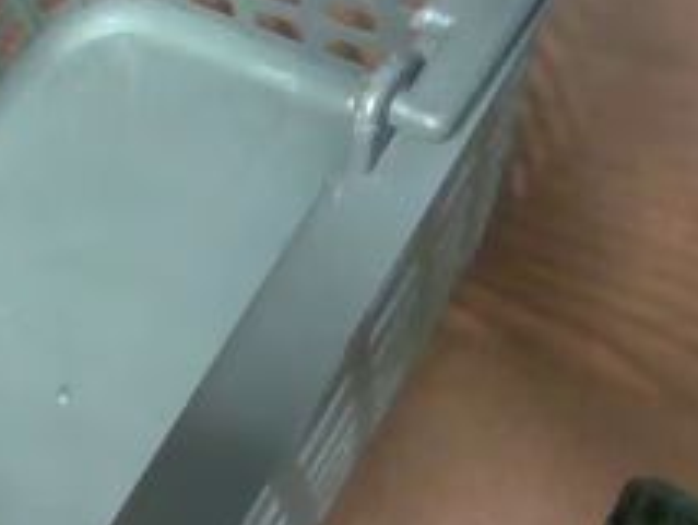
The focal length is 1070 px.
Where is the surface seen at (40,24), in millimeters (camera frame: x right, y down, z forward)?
(-146, -114, 488)

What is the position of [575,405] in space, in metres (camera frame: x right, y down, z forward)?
(0.082, 0.053, 0.446)

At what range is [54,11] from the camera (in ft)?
1.604

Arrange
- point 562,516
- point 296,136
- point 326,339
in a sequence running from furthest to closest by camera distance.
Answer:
point 296,136, point 562,516, point 326,339

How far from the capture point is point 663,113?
0.493 metres

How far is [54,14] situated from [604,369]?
0.285 metres

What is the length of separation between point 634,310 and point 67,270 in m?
0.231

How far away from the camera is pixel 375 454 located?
0.444 metres

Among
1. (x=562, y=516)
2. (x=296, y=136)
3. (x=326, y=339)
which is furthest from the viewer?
(x=296, y=136)

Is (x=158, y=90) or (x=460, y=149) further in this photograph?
(x=158, y=90)

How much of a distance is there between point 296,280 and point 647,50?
0.376 meters

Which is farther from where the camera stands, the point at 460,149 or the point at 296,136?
the point at 296,136

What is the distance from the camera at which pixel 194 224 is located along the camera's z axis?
463mm

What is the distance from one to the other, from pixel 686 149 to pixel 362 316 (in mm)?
350

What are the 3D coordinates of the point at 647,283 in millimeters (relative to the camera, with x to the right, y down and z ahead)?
(113, 7, 463)

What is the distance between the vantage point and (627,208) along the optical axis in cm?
47.7

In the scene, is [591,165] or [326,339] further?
[591,165]

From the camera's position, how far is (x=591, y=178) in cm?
48.4

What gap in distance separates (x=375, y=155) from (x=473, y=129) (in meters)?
0.015

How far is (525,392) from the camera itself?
0.449 metres

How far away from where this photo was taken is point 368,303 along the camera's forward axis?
170 millimetres

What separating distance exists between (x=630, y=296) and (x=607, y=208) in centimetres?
4.0

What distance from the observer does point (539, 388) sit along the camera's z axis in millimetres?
449
